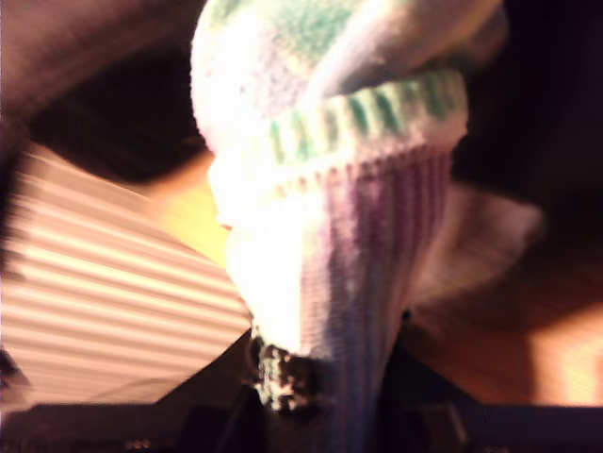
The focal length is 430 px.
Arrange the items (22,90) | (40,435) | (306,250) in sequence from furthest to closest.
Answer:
(22,90), (306,250), (40,435)

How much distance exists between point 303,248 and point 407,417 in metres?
0.035

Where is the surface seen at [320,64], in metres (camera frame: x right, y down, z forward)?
(0.002, -0.030, 0.079)

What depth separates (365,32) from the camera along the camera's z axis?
7.8 centimetres

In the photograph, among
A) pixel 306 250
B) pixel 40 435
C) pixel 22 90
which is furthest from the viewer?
pixel 22 90

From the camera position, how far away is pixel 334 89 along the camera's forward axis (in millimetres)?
79

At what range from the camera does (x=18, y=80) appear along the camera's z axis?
0.164 meters

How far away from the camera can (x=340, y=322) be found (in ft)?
0.253

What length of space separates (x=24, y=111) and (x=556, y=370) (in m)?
0.294

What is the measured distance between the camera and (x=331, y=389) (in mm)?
77

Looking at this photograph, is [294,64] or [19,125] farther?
[19,125]

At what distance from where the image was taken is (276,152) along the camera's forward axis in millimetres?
78

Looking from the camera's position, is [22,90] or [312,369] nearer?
[312,369]

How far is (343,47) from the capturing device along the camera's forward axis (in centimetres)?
7.9

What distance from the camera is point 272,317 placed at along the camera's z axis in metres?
0.077

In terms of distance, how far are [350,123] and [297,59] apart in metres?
0.015

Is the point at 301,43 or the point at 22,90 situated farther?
the point at 22,90

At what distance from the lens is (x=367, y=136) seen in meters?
0.078

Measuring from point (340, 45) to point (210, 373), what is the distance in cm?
7.0

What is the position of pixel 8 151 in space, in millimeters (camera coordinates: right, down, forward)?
(-126, -33, 181)

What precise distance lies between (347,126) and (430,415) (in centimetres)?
5.1

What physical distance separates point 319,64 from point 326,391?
0.195 feet

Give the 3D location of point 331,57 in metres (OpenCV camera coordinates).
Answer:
(0.004, -0.032, 0.079)
